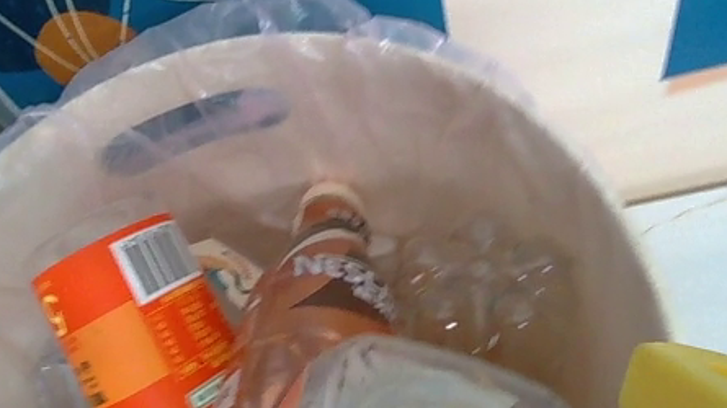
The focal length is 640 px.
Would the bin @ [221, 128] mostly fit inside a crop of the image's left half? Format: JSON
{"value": "yes"}
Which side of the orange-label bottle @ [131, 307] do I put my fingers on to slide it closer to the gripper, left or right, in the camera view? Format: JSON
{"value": "left"}
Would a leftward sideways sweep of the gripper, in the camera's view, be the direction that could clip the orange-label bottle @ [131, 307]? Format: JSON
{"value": "yes"}
